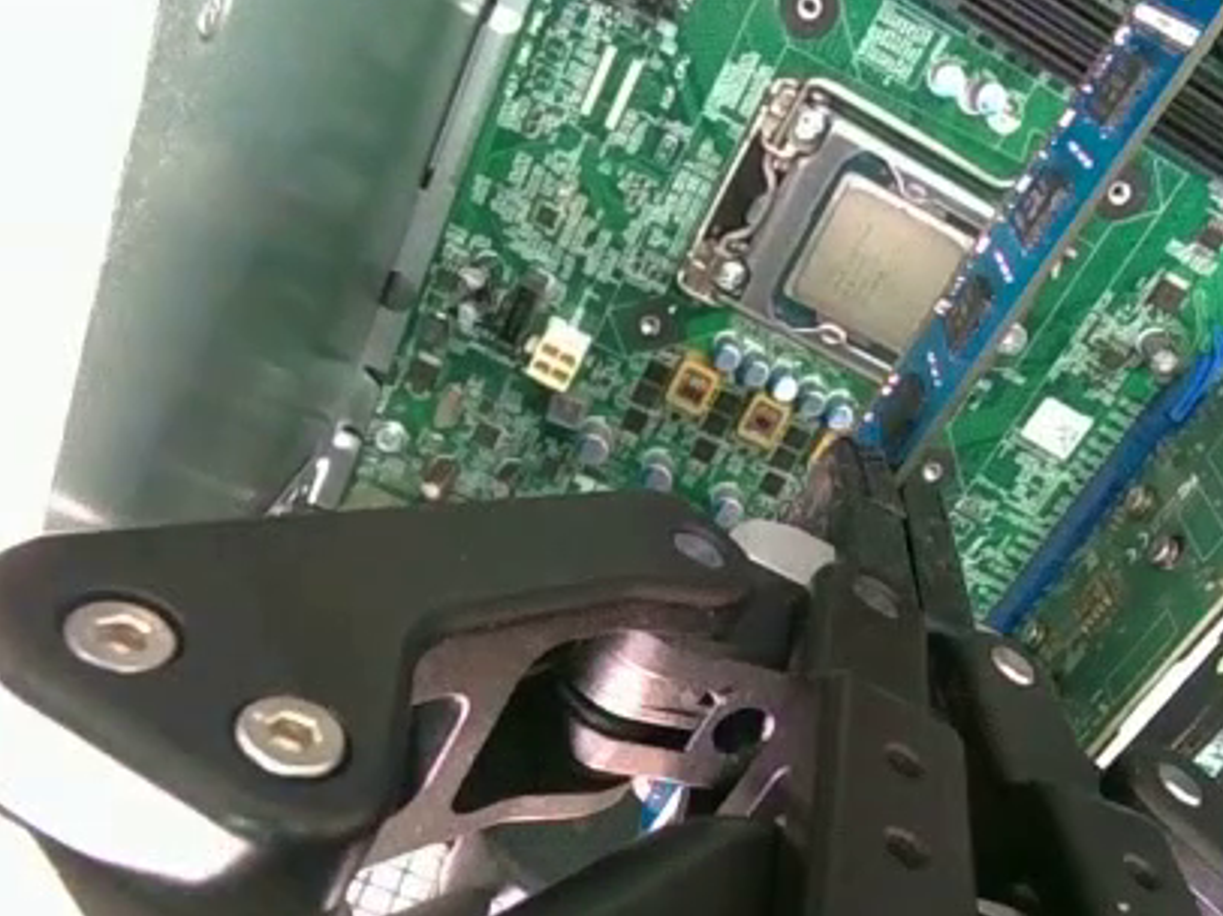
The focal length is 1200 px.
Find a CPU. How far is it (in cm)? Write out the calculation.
Location: (878, 254)
Edge pixels: (842, 326), (909, 205)
Apparent span = √((909 − 842)² + (326 − 205)²) = 138 px
True span ≈ 2.9 cm
Distance from the camera = focal length × true span / apparent span = 1200 × 2.9 / 138 = 25.2 cm
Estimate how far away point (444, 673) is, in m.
0.093
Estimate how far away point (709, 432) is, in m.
0.286
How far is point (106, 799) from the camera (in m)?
0.069
